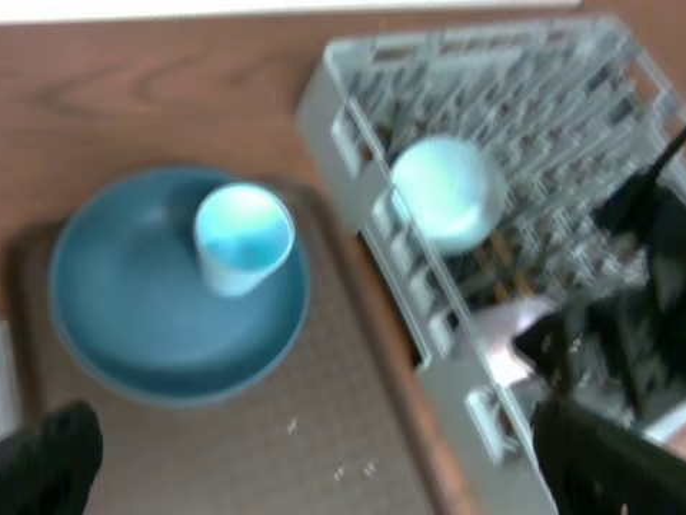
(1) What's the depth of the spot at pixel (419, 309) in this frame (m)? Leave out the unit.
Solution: 0.429
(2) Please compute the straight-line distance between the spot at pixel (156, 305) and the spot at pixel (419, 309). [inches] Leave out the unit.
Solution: 9.2
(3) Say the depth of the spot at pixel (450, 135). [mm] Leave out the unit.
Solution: 592
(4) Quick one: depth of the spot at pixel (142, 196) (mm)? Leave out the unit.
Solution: 399
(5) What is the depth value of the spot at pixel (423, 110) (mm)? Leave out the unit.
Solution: 589
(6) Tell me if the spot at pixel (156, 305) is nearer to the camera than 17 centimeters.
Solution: nope
